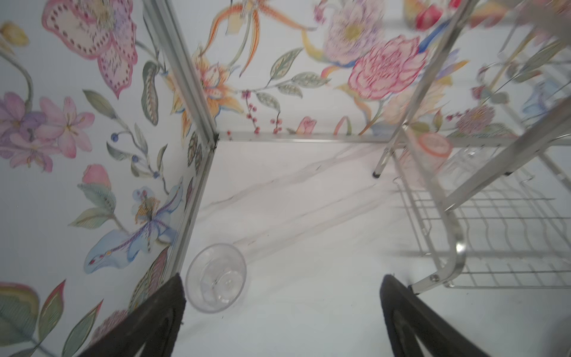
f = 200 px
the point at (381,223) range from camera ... 41.3 centimetres
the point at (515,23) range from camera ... 38.4 centimetres
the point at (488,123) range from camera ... 55.3 centimetres
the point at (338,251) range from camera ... 38.3 centimetres
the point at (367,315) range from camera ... 32.6 centimetres
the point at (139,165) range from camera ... 34.2 centimetres
